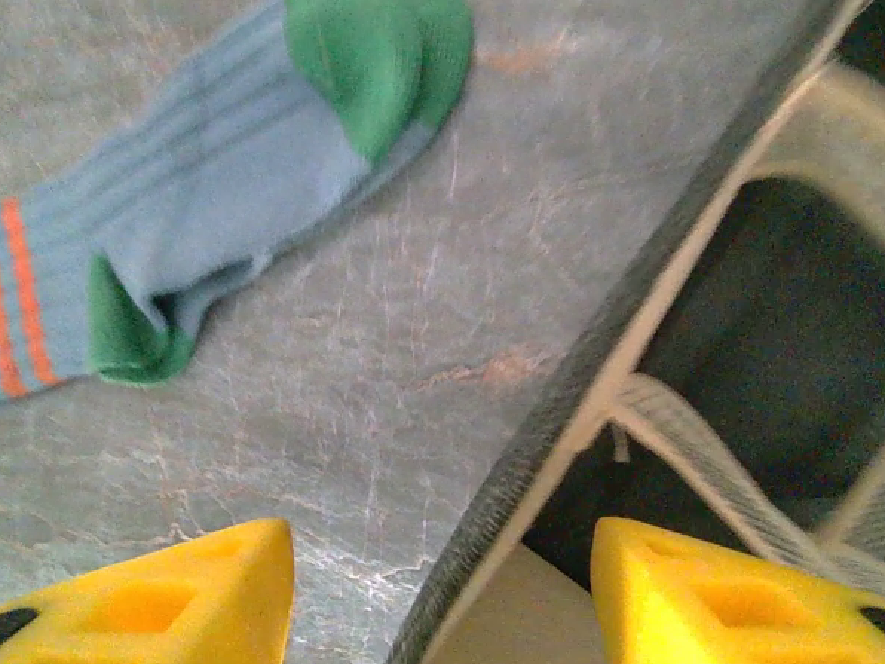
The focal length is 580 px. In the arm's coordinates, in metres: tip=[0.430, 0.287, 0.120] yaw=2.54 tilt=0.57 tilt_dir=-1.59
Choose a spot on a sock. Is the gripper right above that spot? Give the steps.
Sock: at (94, 274)
Spot straight below the gripper: (543, 442)
Offset right in the image ≈ -0.170 m
Offset up in the image ≈ 0.058 m
Image right, in the arm's axes = (cos(yaw), sin(yaw)) = (cos(2.54), sin(2.54)) = (-0.824, 0.566)
Image up, in the arm's axes = (-sin(yaw), cos(yaw)) = (-0.566, -0.824)
Move = offset right * image right + offset up * image up = -0.170 * (-0.824, 0.566) + 0.058 * (-0.566, -0.824) = (0.107, -0.144) m
Target = tip + move = (0.430, 0.287) + (0.107, -0.144) = (0.537, 0.143) m
Length of the move = sqrt(0.107^2 + (-0.144)^2) = 0.179 m
Lined up (within 0.02 m)? 0.179 >= 0.02, so no
